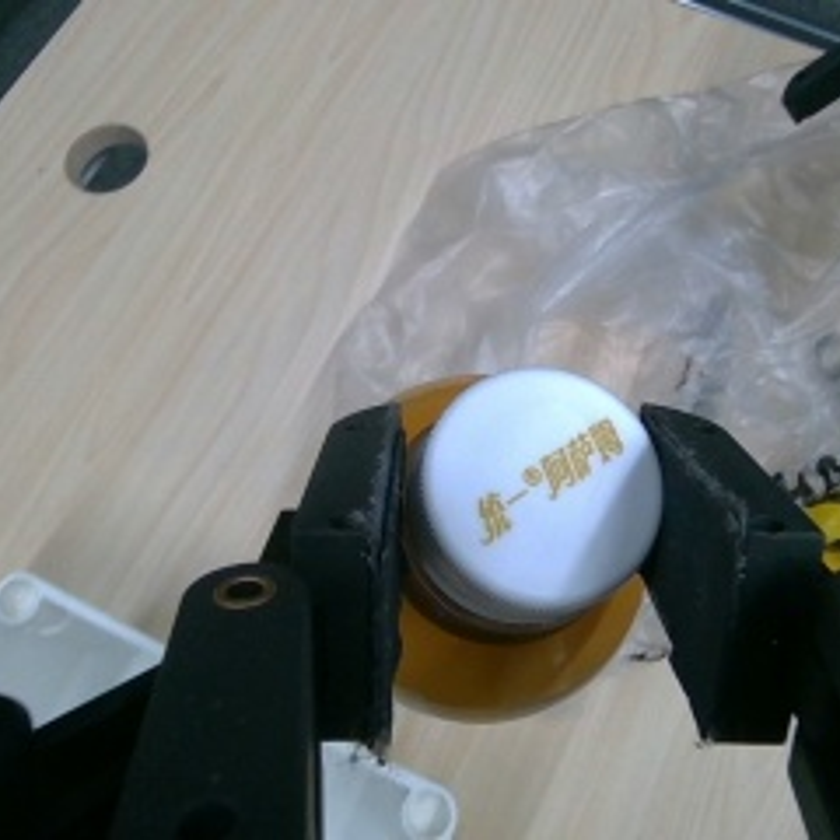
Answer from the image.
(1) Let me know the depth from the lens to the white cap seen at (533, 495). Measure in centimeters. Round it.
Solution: The z-distance from the camera to the white cap seen at (533, 495) is 9 centimeters.
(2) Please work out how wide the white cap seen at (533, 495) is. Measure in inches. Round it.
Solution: The breadth of the white cap seen at (533, 495) is about 1 inch.
